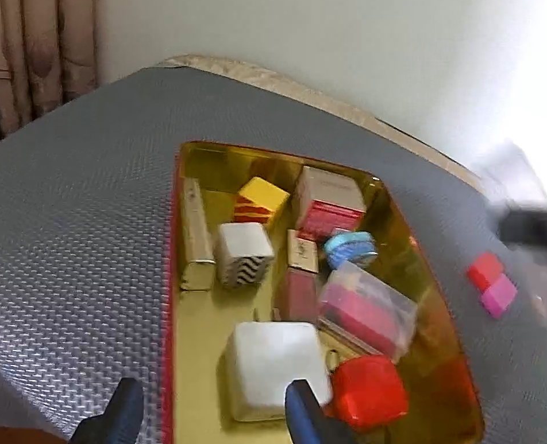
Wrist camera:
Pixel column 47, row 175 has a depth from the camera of 279 millimeters.
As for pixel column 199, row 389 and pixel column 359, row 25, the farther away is pixel column 359, row 25.
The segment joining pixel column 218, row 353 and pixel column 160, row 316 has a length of 44 millimeters.
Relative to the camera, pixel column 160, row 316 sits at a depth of 206 millimeters.
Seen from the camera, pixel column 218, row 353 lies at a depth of 196 millimeters.
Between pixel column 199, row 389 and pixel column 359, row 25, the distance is 586 millimeters.
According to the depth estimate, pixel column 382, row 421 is 176 millimeters from the camera.
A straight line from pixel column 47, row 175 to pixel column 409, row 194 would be 392 millimeters long.
